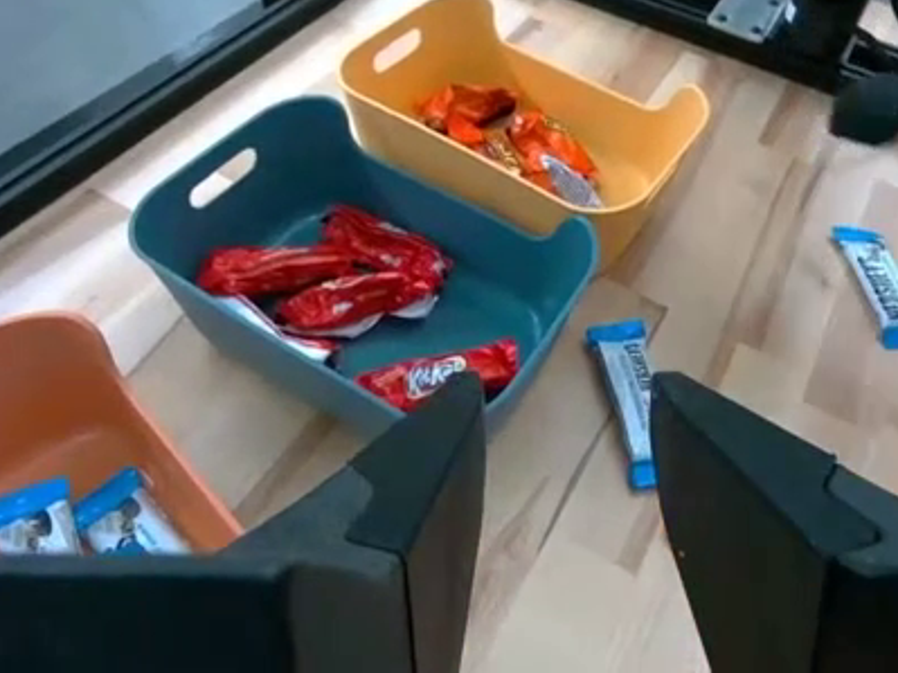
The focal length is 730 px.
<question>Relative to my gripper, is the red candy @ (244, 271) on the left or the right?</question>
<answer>left</answer>
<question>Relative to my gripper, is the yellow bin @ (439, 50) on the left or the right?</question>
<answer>left</answer>
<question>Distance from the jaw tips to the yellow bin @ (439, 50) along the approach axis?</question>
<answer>about 428 millimetres</answer>
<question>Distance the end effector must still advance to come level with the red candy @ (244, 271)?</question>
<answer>about 264 millimetres</answer>
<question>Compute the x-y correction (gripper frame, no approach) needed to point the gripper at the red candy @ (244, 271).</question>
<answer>148 millimetres to the left / 74 millimetres down</answer>
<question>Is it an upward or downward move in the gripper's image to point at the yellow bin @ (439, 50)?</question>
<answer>up</answer>
